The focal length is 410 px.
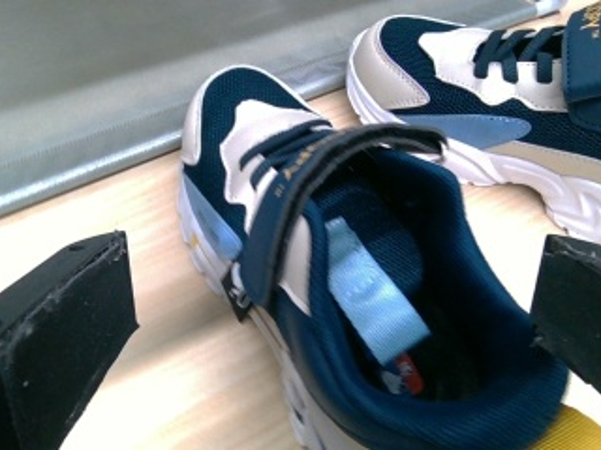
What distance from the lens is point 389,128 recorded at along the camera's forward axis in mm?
130

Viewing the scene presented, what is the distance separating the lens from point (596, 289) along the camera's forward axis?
0.075 m

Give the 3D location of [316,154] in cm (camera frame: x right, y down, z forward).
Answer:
(0.5, -2.1, 12.0)

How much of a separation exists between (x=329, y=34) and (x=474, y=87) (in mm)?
129

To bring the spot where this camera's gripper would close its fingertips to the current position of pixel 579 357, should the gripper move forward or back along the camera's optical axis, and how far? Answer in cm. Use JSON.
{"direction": "back", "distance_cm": 3.2}

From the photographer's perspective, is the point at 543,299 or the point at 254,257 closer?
the point at 543,299

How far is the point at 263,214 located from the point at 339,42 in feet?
0.698

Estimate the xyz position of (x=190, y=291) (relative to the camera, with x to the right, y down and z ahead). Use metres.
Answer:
(-0.054, 0.032, 0.197)

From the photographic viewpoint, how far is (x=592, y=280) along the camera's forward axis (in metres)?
0.076

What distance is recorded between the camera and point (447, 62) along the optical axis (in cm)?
21.5

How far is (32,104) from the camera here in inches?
9.32

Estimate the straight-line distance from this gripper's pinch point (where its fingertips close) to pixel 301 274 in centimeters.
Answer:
1.2

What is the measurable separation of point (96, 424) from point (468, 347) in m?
0.150

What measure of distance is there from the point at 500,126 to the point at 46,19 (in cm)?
29.7

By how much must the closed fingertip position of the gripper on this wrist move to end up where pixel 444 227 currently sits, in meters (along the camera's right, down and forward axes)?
(0.041, -0.005, 0.027)

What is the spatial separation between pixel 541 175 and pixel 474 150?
38mm

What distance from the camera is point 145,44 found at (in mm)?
269

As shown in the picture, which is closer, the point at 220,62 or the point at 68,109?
the point at 68,109

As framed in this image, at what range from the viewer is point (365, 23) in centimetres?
30.3

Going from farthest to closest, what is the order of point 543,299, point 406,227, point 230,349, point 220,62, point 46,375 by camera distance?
point 220,62 → point 230,349 → point 406,227 → point 543,299 → point 46,375

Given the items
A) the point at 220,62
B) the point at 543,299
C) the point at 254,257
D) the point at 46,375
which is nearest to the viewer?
the point at 46,375

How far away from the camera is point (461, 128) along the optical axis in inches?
8.48

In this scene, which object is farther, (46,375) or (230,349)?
(230,349)

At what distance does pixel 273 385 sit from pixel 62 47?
249 millimetres

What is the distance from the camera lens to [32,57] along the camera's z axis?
254 mm

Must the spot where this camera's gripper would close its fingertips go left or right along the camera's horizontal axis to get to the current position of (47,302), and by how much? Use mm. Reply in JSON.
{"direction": "left", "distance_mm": 49}

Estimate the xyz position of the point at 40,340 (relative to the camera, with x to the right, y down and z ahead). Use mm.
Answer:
(-40, 18, 61)
